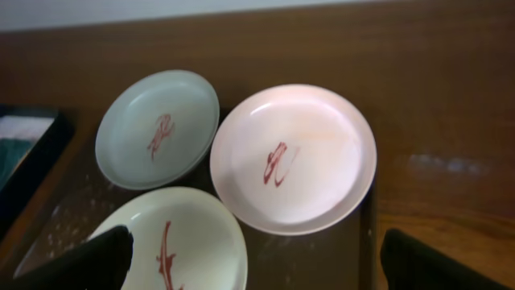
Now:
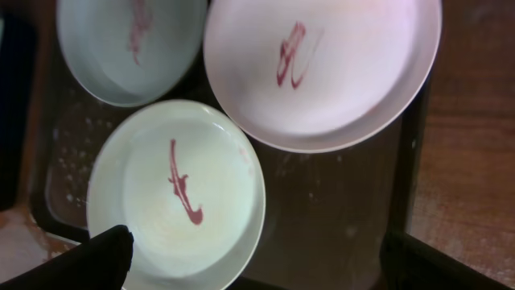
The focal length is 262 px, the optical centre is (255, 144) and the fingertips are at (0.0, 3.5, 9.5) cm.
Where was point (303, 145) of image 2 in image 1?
[283, 229]
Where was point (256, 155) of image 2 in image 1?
[243, 237]
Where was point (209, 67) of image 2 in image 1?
[212, 164]
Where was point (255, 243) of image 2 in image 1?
out of view
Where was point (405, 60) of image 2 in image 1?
[357, 172]
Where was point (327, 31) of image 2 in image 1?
[302, 149]
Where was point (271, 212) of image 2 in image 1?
out of view
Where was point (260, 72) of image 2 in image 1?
[251, 173]
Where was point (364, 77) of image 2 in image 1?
[329, 182]
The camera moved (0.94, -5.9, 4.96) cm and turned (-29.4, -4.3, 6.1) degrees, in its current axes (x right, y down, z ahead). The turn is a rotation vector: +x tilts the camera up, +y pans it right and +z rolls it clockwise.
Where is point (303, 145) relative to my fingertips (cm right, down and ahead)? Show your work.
Match in image 1: (283, 229)
Lens distortion: small
Without the rotation = (283, 229) rotated by (29.4, 4.3, -6.1) degrees = (304, 87)
Shift in y = 87 - 145 = -58 px
Pixels from centre = 87 - 144 = -57 px
Depth = (focal length · move down - pixels from centre · move ahead) / shift = (262 · (-5.9) - (-57) · 4.96) / (-58) = (-1545.8 - (-282.72)) / (-58) = -1263.08 / (-58) = 21.8 cm
Right of the camera = (x - centre x) · depth / focal length = (303 - 255) · 21.8 / 262 = 4.0 cm
Down from the camera = (y - centre y) · depth / focal length = (145 - 144) · 21.8 / 262 = 0.1 cm
Offset = (right, down, depth) - fingertips = (4.0, 0.1, 21.8) - (0.0, 3.5, 9.5) = (4.0, -3.4, 12.3) cm
Between the fingers? no
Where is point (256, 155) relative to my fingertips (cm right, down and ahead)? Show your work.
Match in image 1: (243, 237)
Lens distortion: small
Without the rotation = (243, 237) rotated by (29.4, 4.3, -6.1) degrees = (266, 98)
Shift in y = 98 - 155 = -57 px
Pixels from centre = 98 - 144 = -46 px
Depth = (focal length · move down - pixels from centre · move ahead) / shift = (262 · (-5.9) - (-46) · 4.96) / (-57) = (-1545.8 - (-228.16)) / (-57) = -1317.64 / (-57) = 23.1 cm
Right of the camera = (x - centre x) · depth / focal length = (256 - 255) · 23.1 / 262 = 0.1 cm
Down from the camera = (y - centre y) · depth / focal length = (155 - 144) · 23.1 / 262 = 1.0 cm
Offset = (right, down, depth) - fingertips = (0.1, 1.0, 23.1) - (0.0, 3.5, 9.5) = (0.1, -2.5, 13.6) cm
Between the fingers? no
